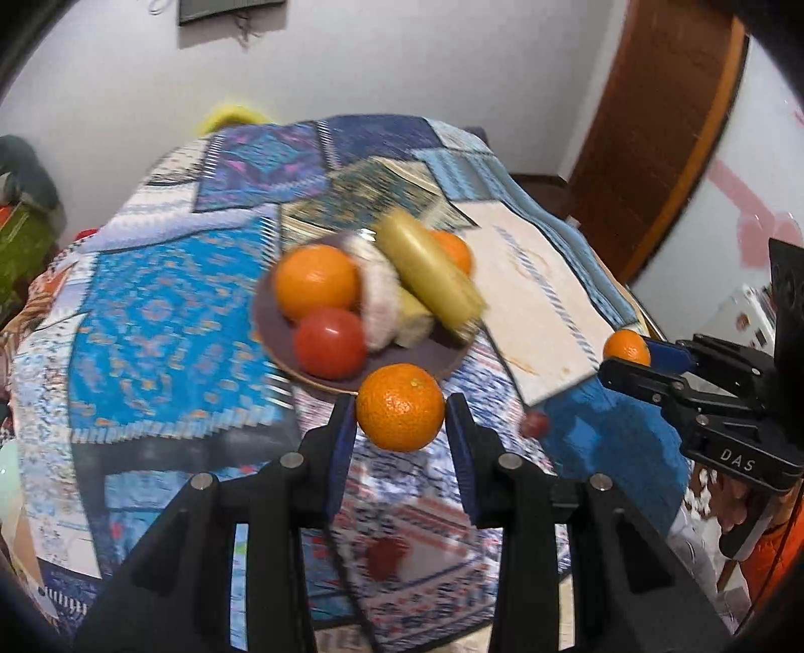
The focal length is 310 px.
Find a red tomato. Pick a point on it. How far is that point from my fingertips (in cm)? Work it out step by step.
Where the fingertips would meet: at (402, 404), depth ≈ 13.1 cm
Red tomato: at (330, 343), depth ≈ 19.1 cm
Ahead = object depth − fingertip depth = 19.1 − 13.1 = 6.0 cm
Right of the fingertips ≈ -4.5 cm
Down from the fingertips ≈ -2.3 cm
Distance = √(ahead² + right² + down²) = √(6.0² + (-4.5)² + (-2.3)²) = 7.8 cm
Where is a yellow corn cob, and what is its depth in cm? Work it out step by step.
Position in the image: (426, 270)
Edges: (381, 217), (478, 328)
Apparent size = √((478 − 381)² + (328 − 217)²) = 147 px
Actual size ≈ 10.8 cm
Depth = focal length × actual size / apparent size = 310 × 10.8 / 147 = 22.8 cm
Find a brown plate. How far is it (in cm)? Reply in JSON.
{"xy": [432, 359], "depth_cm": 23.3}
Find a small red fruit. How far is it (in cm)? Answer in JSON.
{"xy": [534, 425], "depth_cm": 20.9}
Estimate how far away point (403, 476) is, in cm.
18.6
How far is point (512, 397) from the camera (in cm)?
23.4
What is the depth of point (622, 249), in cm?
156.4
